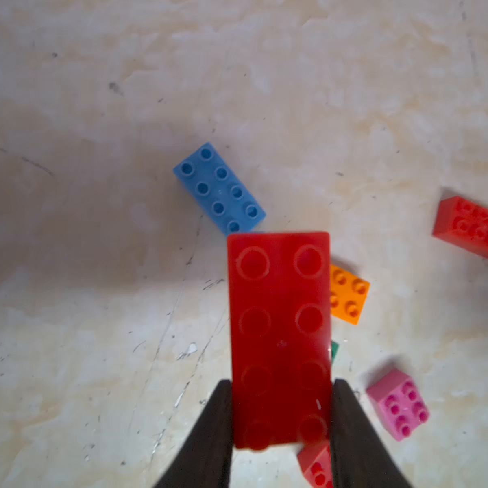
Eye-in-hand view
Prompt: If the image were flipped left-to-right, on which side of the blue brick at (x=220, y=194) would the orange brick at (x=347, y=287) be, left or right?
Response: left

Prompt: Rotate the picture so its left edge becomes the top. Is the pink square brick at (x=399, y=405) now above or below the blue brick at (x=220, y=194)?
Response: below

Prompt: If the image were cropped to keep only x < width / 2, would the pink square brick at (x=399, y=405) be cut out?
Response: yes

